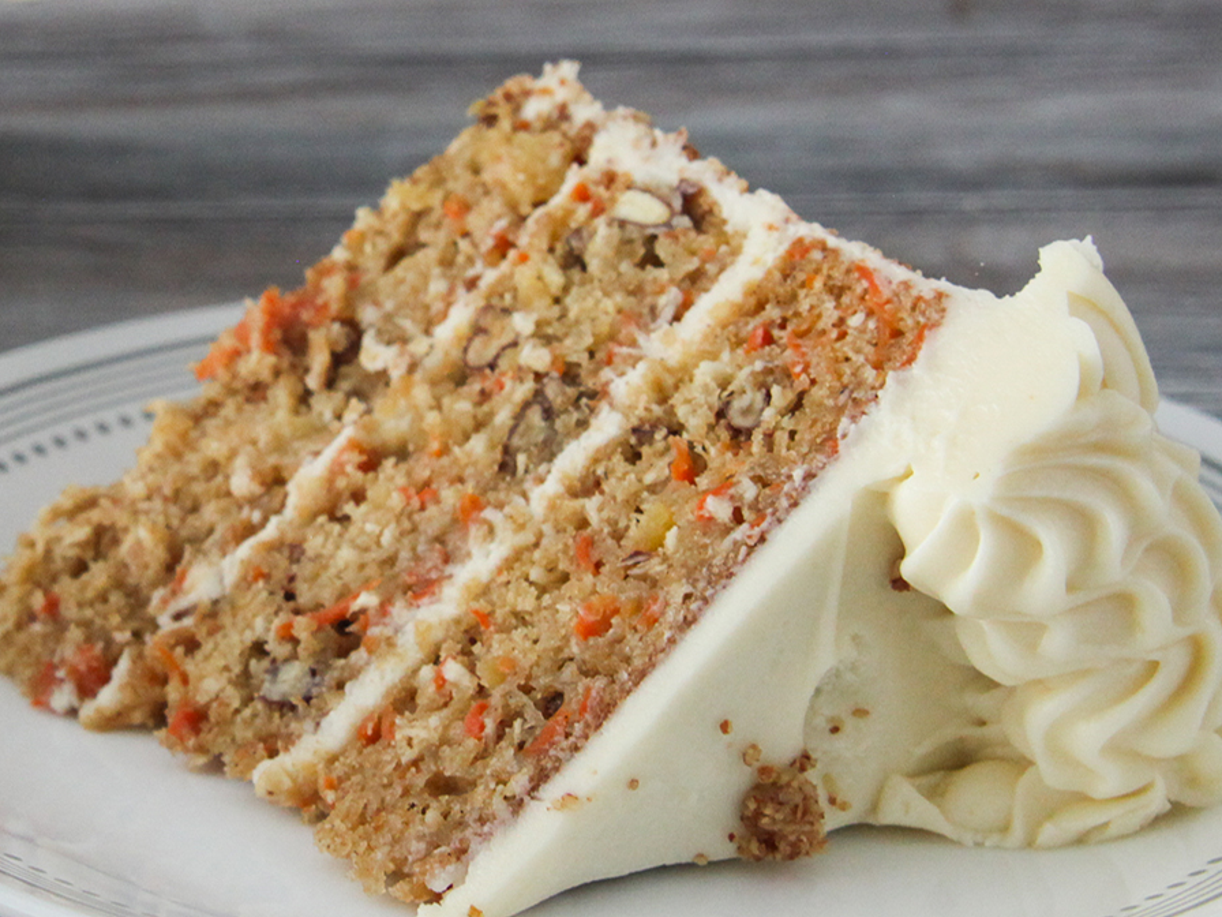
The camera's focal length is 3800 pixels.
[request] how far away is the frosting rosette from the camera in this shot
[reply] 0.448 m
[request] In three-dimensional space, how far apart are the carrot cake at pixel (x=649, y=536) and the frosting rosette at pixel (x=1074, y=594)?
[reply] 0.053 m
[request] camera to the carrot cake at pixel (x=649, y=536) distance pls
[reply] 0.471 m
